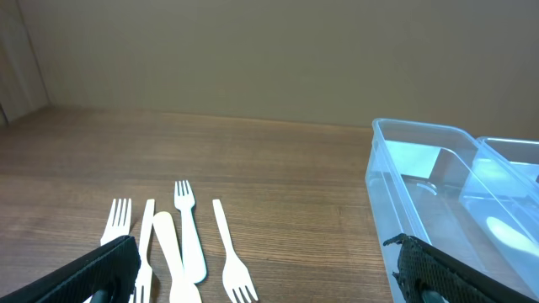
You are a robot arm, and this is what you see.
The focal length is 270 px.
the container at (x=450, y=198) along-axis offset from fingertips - 26.6 cm
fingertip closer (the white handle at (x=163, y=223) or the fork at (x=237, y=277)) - the fork
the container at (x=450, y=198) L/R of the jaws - right
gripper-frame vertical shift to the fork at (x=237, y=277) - 15.8 cm down
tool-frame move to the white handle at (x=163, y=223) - 12.5 cm to the left / 14.5 cm down / 18.1 cm forward
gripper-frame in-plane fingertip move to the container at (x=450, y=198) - 27.1 cm to the right / 16.9 cm down
